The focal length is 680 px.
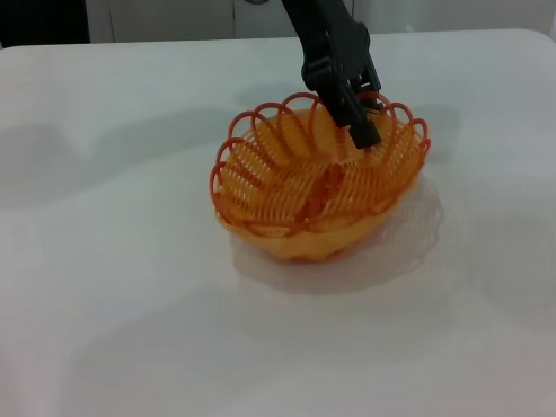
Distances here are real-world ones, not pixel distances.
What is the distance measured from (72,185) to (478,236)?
0.988ft

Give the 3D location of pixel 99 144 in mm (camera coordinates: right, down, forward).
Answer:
(-147, -53, 568)

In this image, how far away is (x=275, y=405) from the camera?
0.362 meters

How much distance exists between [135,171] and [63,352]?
0.187 m

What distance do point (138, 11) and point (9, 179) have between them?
1.221m

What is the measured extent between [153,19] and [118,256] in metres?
1.317

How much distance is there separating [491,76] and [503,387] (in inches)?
16.85

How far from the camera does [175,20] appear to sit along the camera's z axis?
5.471 ft

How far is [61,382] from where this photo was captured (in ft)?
1.211

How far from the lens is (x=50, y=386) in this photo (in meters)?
0.367

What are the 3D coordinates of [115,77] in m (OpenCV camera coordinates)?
(-0.160, -0.130, 0.676)

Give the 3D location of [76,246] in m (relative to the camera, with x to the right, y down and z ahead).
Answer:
(-0.134, 0.025, 0.459)

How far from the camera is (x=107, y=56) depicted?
719 mm

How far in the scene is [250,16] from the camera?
168.2cm

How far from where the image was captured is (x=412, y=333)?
16.02 inches

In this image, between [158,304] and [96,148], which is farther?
[96,148]

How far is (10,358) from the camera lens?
0.381 meters

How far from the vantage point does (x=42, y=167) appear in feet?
1.758

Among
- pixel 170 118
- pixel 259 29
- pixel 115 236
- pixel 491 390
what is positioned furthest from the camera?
pixel 259 29

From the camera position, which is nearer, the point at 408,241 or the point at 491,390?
the point at 491,390

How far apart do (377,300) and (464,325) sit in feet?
0.176

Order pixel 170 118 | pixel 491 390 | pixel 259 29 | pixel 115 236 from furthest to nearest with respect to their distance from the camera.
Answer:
pixel 259 29, pixel 170 118, pixel 115 236, pixel 491 390

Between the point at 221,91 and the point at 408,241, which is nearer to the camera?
the point at 408,241
